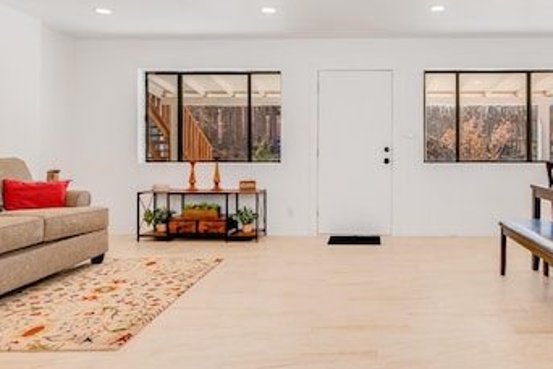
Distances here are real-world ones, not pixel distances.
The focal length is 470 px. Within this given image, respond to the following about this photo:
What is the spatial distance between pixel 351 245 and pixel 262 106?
2.05 metres

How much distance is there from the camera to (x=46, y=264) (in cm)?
390

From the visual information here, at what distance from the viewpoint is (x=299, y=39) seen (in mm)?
5658

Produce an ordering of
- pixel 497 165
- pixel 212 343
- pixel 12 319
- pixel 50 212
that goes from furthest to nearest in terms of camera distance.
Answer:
pixel 497 165 → pixel 50 212 → pixel 12 319 → pixel 212 343

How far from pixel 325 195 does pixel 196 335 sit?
3.17 metres

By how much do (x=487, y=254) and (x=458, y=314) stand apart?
70.9 inches

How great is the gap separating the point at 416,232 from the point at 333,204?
1048mm

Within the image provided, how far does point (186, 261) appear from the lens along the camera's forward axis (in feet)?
15.2

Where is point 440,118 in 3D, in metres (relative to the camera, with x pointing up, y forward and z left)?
(0.80, 5.50, -2.02)

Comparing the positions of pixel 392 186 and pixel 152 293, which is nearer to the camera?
pixel 152 293

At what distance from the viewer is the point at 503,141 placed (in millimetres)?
5364

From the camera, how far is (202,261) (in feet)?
15.2

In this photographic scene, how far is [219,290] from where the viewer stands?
12.1ft

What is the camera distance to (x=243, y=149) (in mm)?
5969

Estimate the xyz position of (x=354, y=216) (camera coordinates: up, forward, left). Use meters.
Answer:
(-0.38, 5.69, -0.98)

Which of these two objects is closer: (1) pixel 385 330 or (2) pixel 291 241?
(1) pixel 385 330

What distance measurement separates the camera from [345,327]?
280 cm

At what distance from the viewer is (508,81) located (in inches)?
209

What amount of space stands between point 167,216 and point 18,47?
2.25 metres

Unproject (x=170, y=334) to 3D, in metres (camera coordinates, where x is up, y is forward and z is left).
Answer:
(-0.83, 2.89, 0.56)

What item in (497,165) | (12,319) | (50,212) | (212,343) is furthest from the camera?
(497,165)

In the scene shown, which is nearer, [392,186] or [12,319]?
[12,319]

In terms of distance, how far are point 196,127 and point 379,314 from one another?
383 centimetres
